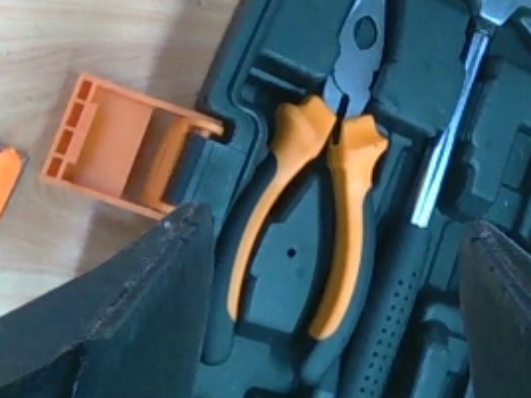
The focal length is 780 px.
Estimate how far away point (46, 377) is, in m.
0.069
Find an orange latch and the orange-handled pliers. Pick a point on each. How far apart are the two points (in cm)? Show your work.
Orange latch: at (119, 139), depth ≈ 24.8 cm
Orange-handled pliers: at (306, 123), depth ≈ 25.6 cm
Offset across the image ≈ 6.0 cm
Depth offset = 25.6 - 24.8 = 0.8 cm
Straight-line distance = sqrt(offset across the image^2 + depth offset^2) = sqrt(6.0^2 + 0.8^2) = 6.1 cm
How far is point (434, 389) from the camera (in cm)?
28.0
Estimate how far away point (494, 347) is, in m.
0.110
